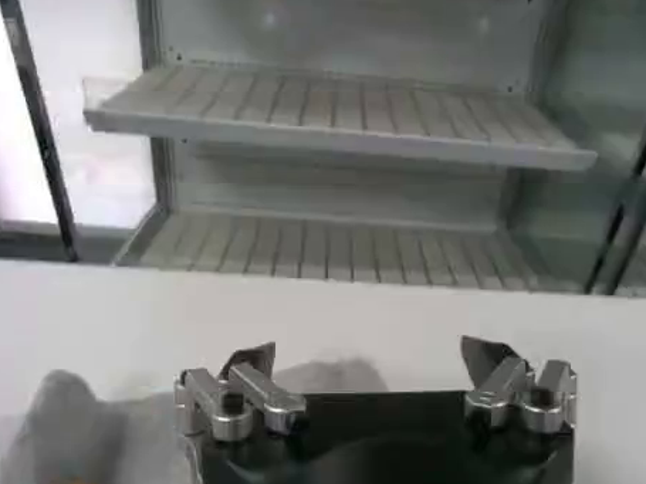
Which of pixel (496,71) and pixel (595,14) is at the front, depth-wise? Pixel (595,14)
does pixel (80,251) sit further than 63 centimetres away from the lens Yep
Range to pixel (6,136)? 154.4 centimetres
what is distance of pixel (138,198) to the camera 105.8 centimetres
